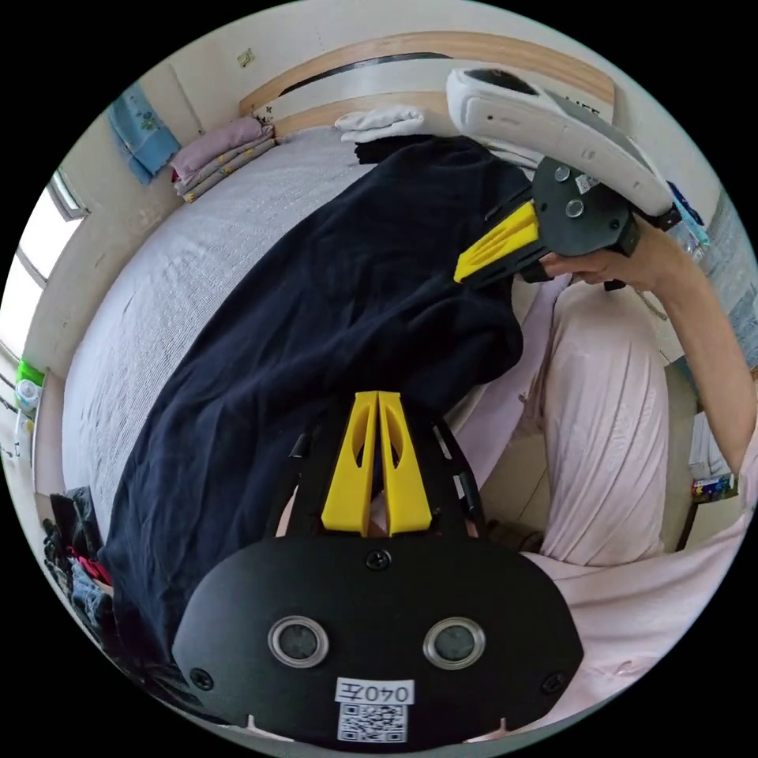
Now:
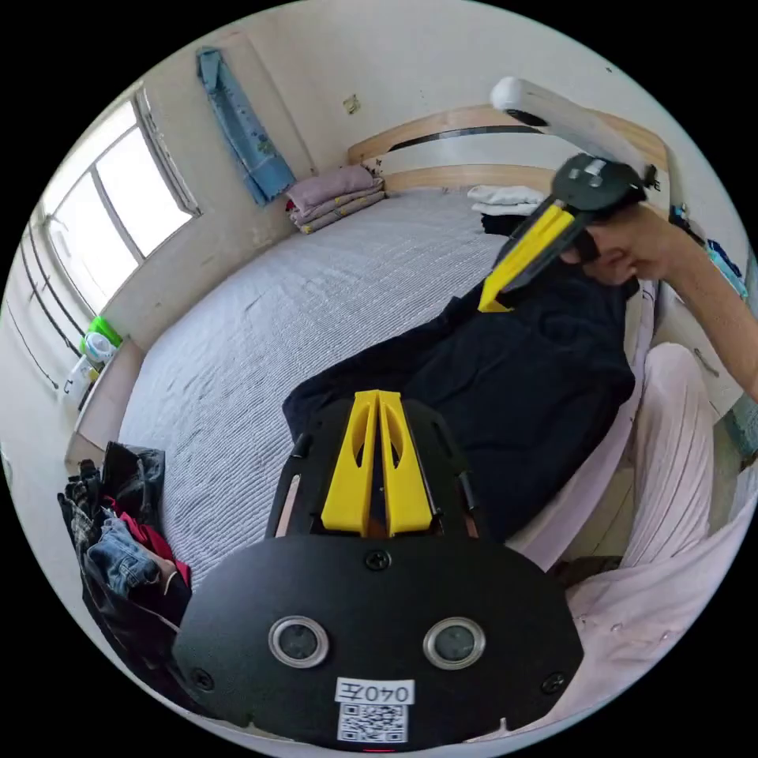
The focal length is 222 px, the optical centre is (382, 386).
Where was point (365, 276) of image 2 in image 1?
[212, 247]
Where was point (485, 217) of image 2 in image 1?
[358, 146]
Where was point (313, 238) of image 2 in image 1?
[193, 207]
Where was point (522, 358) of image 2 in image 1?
[304, 339]
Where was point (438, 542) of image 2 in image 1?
on the gripper
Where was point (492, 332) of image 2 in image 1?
[279, 303]
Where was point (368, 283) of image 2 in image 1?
[211, 256]
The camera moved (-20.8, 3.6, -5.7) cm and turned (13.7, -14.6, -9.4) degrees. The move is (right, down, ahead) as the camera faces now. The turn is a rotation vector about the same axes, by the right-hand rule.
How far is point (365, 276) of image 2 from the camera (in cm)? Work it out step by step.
In image 1: (212, 247)
Lens distortion: too large to triangulate
Estimated depth: about 63.3 cm
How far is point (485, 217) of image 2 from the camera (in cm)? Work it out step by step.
In image 1: (358, 146)
Lens distortion: too large to triangulate
Estimated depth: about 60.1 cm
